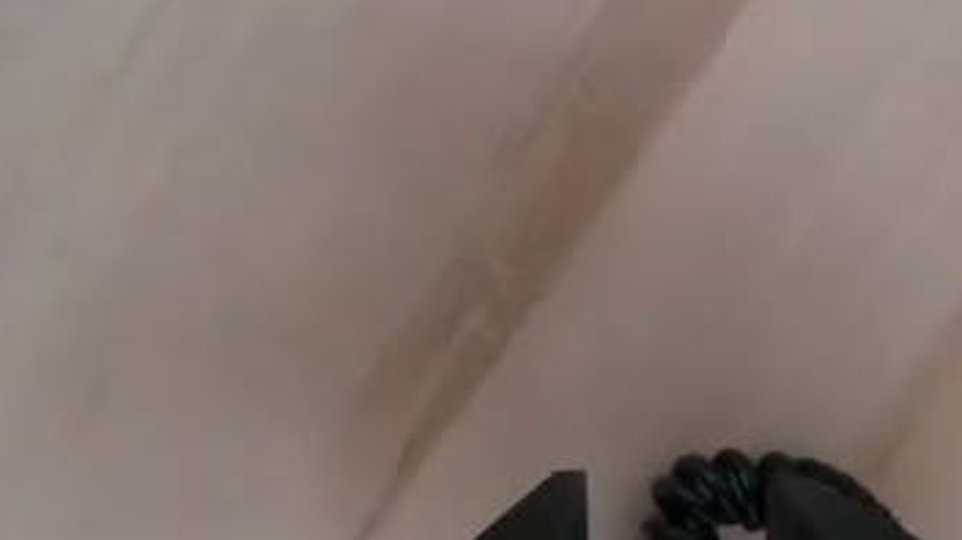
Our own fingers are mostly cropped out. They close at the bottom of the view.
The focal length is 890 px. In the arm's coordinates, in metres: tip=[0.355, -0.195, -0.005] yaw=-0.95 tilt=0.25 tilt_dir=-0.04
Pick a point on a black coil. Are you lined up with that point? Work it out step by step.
Black coil: at (708, 494)
Going straight down, the gripper lands at: (684, 519)
Error right in the image: about 0.002 m
Error up in the image: about 0.003 m
Image right, in the arm's axes = (cos(yaw), sin(yaw)) = (cos(-0.95), sin(-0.95)) = (0.582, -0.813)
Image up, in the arm's axes = (-sin(yaw), cos(yaw)) = (0.813, 0.582)
Move = error right * image right + error up * image up = 0.002 * (0.582, -0.813) + 0.003 * (0.813, 0.582) = (0.004, 0.000) m
Target = tip + move = (0.355, -0.195) + (0.004, 0.000) = (0.359, -0.195) m
Distance to move = sqrt(0.004^2 + 0.000^2) = 0.004 m
Lined up (within 0.02 m)? 0.004 < 0.02, so yes
